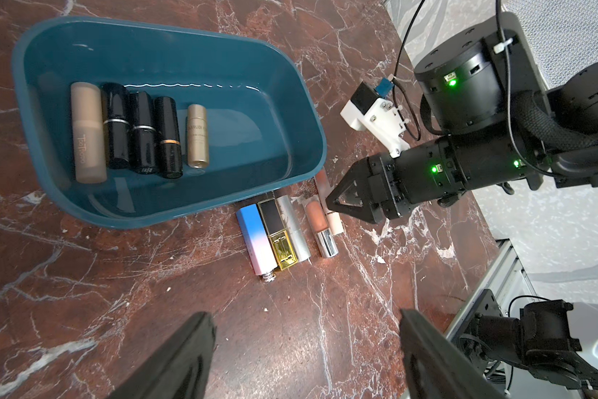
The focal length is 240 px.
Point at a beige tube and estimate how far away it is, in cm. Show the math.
Position in the image: (86, 102)
Edge pixels: (84, 82), (91, 183)
Span in pixels = sqrt((91 - 84)^2 + (183 - 82)^2) = 101 px
Actual span: about 8.6 cm
Distance from the camera = focal length * actual span / span in pixels = 240 * 8.6 / 101 = 20.4 cm
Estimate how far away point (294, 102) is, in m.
0.316
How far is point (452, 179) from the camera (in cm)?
22.8
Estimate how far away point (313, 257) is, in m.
0.313
